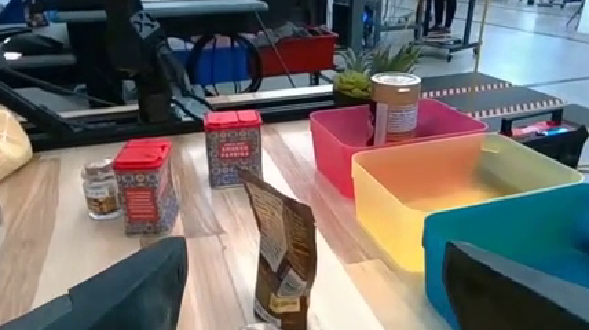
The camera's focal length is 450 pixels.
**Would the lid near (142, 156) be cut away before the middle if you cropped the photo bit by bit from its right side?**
no

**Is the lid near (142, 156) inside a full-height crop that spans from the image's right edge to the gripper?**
no

